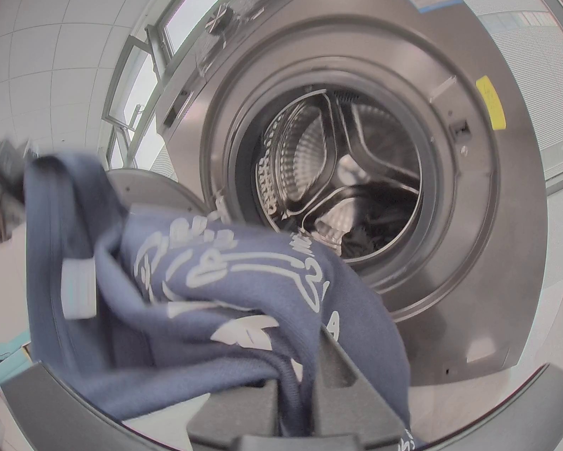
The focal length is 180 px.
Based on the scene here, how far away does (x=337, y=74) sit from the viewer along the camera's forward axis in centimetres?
17.6

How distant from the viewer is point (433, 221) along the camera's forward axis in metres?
0.180

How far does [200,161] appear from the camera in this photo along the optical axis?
13.84 inches

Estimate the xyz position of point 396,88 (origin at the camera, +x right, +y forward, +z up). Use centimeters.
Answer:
(12.7, 15.2, 15.3)

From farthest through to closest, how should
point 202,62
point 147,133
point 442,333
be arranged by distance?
1. point 147,133
2. point 202,62
3. point 442,333

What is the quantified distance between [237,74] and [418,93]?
0.261m

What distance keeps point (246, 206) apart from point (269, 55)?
0.835ft

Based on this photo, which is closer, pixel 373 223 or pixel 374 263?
pixel 374 263

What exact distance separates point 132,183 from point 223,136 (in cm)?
19.5

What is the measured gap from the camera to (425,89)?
13.5 cm

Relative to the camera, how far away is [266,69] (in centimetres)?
21.8

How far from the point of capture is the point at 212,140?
318mm

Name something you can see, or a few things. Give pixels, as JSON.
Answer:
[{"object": "navy garment", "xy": [233, 288]}]

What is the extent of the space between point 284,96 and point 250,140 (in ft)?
0.308

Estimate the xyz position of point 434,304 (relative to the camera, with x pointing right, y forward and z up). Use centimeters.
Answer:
(21.7, 20.2, -11.5)

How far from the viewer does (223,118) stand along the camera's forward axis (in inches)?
11.33

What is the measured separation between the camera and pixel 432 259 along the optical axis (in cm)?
19.2

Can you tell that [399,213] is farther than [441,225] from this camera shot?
Yes
